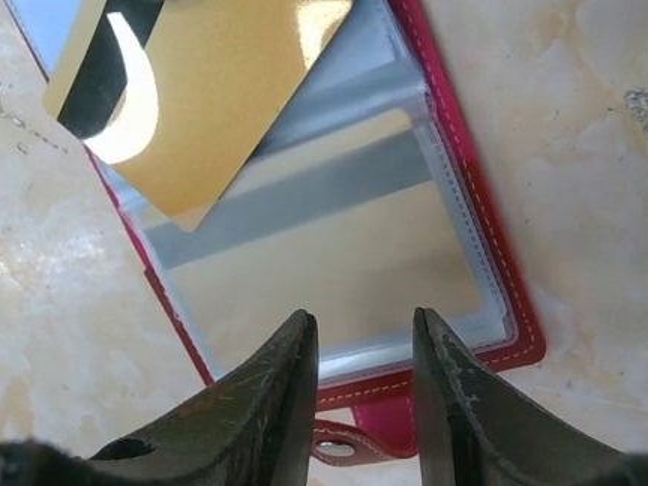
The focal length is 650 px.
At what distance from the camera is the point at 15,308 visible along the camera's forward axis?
228 mm

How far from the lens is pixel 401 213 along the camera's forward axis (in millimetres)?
157

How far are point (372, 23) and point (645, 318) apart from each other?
9.9 centimetres

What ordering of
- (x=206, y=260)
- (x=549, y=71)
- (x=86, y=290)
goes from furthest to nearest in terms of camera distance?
(x=86, y=290) > (x=206, y=260) > (x=549, y=71)

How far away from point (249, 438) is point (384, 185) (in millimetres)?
89

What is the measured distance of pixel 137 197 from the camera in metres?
0.186

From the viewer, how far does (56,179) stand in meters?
0.201

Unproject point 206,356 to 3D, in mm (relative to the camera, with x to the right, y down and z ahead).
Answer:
(-35, 34, 201)

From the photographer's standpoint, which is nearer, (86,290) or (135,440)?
(135,440)

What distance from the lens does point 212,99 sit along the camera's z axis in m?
0.158

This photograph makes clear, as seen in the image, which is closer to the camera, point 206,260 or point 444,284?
point 444,284

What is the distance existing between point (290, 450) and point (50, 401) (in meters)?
0.172

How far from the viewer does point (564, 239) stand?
0.156 metres

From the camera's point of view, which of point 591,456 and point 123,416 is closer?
point 591,456

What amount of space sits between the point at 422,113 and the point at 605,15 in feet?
0.147

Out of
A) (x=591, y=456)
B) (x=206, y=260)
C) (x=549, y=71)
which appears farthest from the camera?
(x=206, y=260)

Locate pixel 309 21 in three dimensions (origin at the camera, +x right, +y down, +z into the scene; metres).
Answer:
(-0.003, -0.047, 0.138)

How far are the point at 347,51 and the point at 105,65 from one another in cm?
6.2

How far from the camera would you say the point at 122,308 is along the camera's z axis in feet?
0.698

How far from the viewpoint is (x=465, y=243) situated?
6.10 inches

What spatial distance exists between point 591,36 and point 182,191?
0.109 meters

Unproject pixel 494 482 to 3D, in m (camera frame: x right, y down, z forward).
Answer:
(0.015, 0.021, 0.055)

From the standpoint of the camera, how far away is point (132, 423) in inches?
9.11
